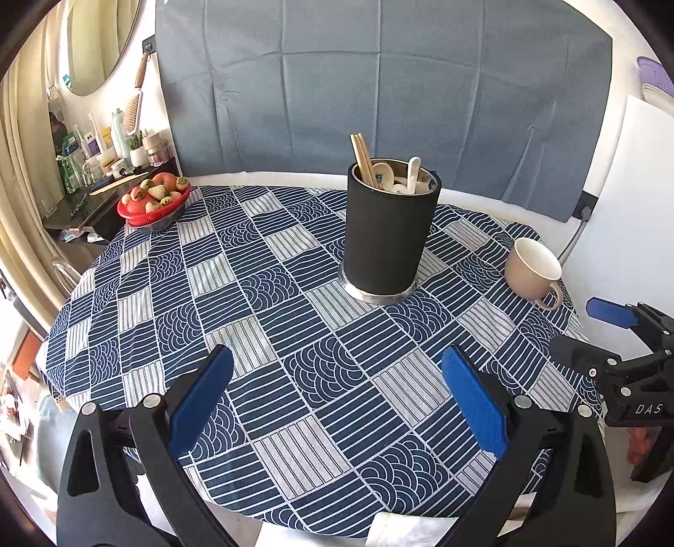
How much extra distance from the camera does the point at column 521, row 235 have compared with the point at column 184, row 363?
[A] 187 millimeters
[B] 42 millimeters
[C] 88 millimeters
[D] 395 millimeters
A
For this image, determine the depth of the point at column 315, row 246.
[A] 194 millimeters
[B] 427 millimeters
B
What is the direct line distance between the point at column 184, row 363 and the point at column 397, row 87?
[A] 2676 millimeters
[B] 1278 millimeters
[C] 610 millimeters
C
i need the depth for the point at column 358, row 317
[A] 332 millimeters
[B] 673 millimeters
A
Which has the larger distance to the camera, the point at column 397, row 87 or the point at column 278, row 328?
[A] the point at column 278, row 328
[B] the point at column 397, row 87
B
